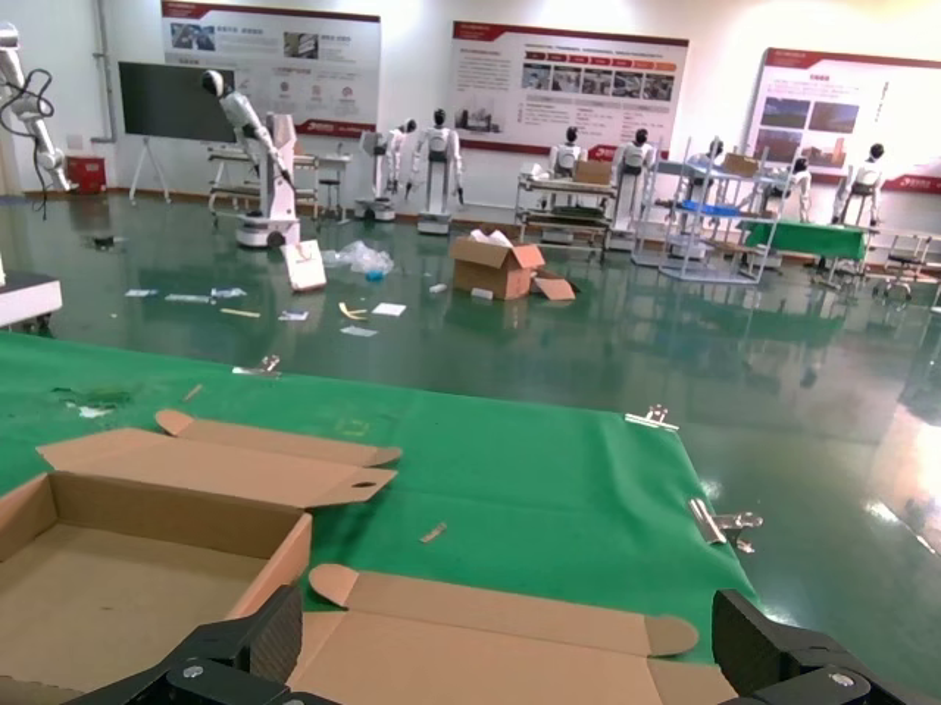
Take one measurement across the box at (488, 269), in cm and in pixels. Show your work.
Real size ≈ 64.9 cm
Edges: (454, 265), (532, 274)
Size in the image = sqrt((532 - 454)^2 + (274 - 265)^2) = 79 px
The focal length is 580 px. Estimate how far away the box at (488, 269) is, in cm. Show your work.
Depth = focal length * real size / size in the image = 580 * 64.9 / 79 = 476.5 cm
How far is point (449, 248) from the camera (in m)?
6.05
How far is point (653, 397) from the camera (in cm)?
303.0
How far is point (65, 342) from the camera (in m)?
0.92
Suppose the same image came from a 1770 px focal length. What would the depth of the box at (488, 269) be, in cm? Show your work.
Depth = focal length * real size / size in the image = 1770 * 64.9 / 79 = 1454.1 cm
